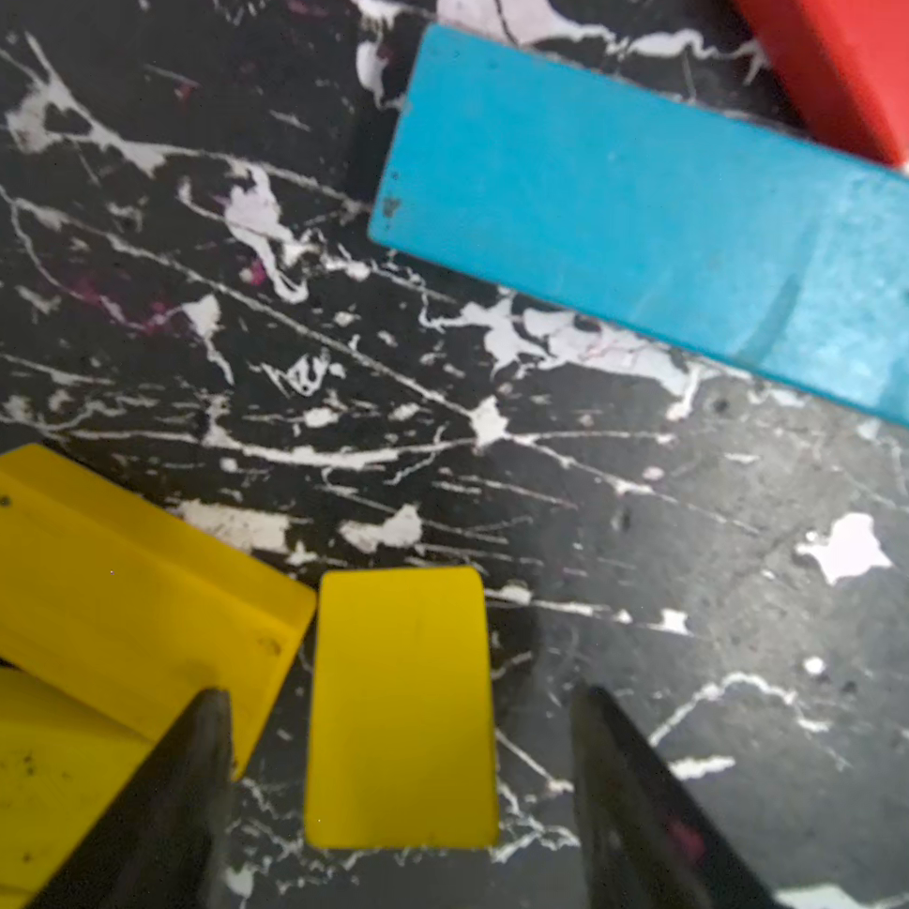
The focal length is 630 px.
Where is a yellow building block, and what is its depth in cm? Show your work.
Location: (403, 698)
Opposite edges: (312, 708), (491, 707)
Span in pixels = √((491 - 312)² + (708 - 707)²) = 179 px
True span ≈ 2.8 cm
Depth = focal length × true span / span in pixels = 630 × 2.8 / 179 = 9.9 cm
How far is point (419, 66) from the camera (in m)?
0.09
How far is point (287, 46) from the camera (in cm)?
10.0
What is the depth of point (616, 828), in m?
0.08
